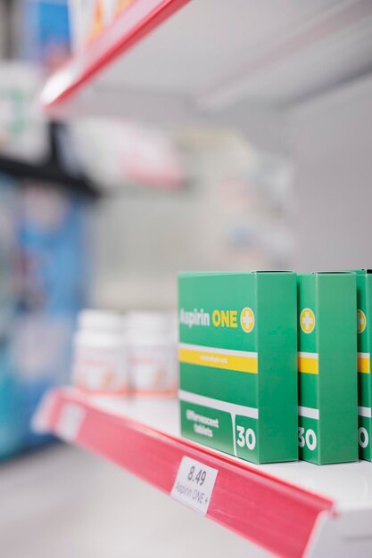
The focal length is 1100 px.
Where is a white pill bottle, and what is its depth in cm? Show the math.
Pixel: (101, 353)
Opposite edges: (97, 310), (103, 394)
Span in pixels = √((103 - 97)² + (394 - 310)²) = 84 px
Real span ≈ 7.9 cm
Distance = focal length · real span / span in pixels = 1100 · 7.9 / 84 = 103.5 cm
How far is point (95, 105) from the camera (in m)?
1.041
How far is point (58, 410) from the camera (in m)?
1.039
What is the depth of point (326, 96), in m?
1.030
